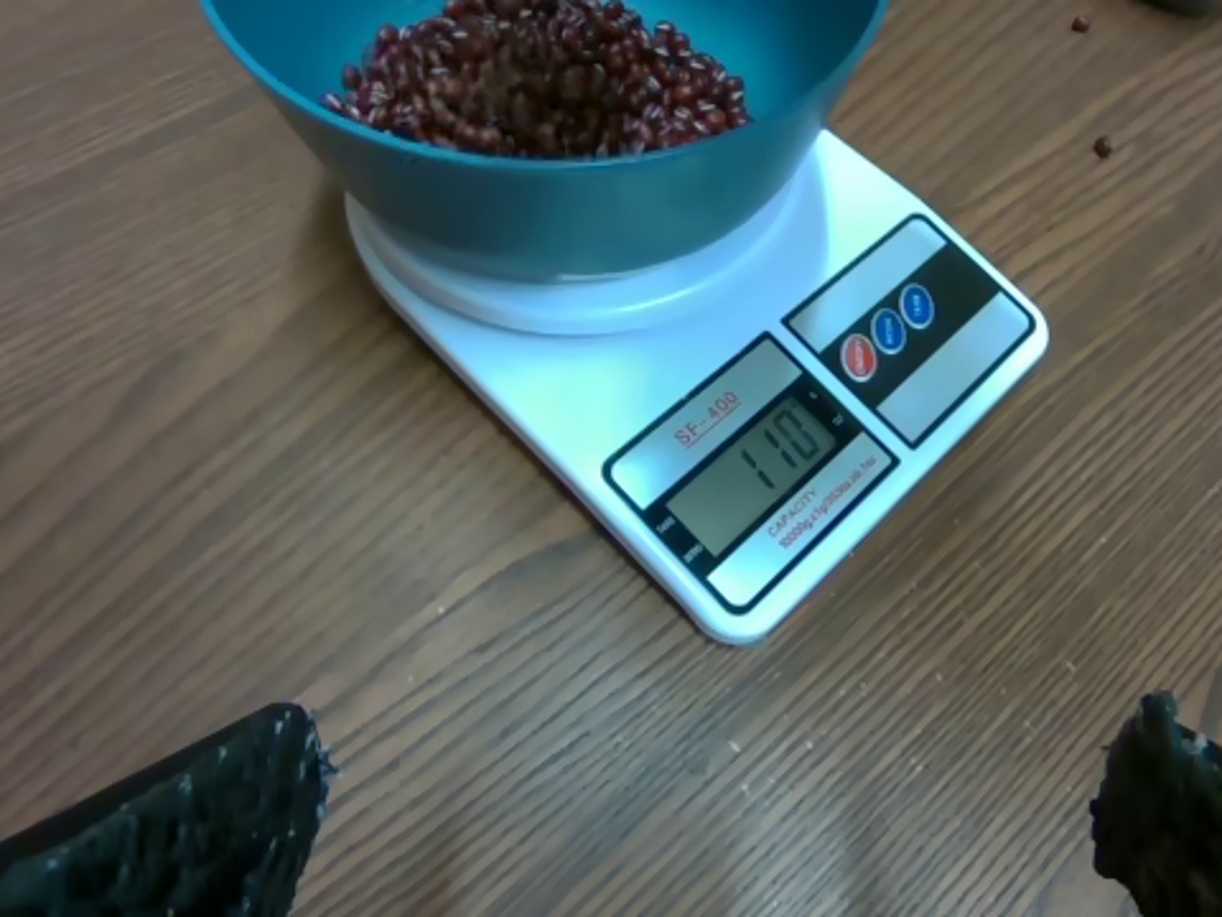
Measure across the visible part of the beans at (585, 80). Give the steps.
Physical size: about 11.8 cm
Edge pixels: (344, 80), (742, 80)
Apparent size = 742 - 344 = 398 px
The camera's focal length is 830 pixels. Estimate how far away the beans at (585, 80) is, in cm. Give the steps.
Distance from the camera = focal length * physical size / apparent size = 830 * 11.8 / 398 = 24.6 cm
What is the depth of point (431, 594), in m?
0.227
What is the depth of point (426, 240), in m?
0.209
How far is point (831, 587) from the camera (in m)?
0.238
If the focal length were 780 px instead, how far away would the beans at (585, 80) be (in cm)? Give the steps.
Distance from the camera = focal length * physical size / apparent size = 780 * 11.8 / 398 = 23.1 cm
